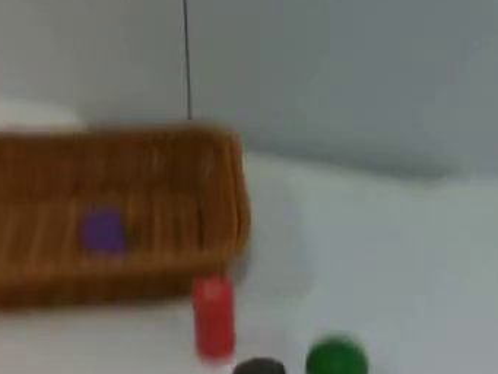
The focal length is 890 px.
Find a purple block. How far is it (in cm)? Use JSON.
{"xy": [101, 227], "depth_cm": 72.3}
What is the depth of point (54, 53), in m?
0.923
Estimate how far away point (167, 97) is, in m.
0.919
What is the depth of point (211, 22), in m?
0.856
